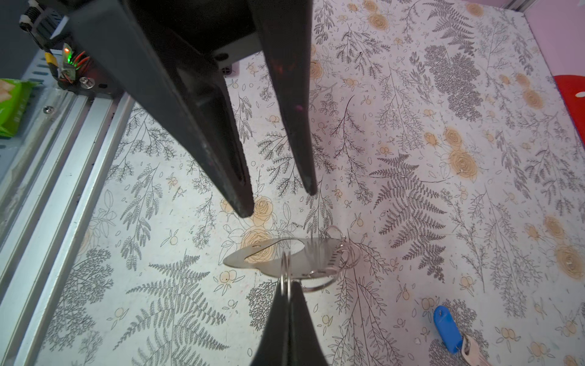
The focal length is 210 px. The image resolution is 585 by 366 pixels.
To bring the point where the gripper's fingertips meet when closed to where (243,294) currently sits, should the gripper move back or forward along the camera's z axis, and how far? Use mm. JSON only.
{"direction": "forward", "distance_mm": 120}

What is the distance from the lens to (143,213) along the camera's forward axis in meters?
0.228

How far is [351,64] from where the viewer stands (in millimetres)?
339

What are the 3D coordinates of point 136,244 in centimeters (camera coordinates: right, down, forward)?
(-16.3, 6.7, 21.8)

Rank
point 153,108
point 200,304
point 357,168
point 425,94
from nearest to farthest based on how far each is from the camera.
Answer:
1. point 153,108
2. point 200,304
3. point 357,168
4. point 425,94

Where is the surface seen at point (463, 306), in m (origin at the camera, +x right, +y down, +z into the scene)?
(0.202, 0.140, 0.238)

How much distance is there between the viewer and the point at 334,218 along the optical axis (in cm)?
25.3

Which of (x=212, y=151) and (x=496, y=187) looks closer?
(x=212, y=151)

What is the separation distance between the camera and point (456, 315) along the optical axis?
0.234 metres

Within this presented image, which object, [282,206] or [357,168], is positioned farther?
[357,168]

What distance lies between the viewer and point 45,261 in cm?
20.3

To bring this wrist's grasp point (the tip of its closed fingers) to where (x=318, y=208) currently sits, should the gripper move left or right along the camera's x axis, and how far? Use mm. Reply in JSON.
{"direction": "right", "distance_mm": 37}

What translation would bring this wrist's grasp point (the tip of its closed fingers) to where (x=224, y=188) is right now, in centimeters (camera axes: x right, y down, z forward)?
(-2.5, -4.6, -1.3)

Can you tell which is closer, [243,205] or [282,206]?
[243,205]

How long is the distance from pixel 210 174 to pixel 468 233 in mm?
332

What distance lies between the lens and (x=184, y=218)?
232 mm

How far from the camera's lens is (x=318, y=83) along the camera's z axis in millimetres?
318

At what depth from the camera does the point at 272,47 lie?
62mm

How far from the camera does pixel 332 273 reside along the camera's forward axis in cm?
22.7

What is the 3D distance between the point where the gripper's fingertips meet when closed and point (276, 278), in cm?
13.8

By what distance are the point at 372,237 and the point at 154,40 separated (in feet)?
0.853

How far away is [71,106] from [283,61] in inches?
13.21

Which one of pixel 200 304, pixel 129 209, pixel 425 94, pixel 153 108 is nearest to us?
pixel 153 108

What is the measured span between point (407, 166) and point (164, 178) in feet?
1.046

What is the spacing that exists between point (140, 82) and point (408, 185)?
11.94 inches

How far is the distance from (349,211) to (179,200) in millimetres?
204

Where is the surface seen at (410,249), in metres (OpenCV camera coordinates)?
(0.149, 0.083, 0.252)
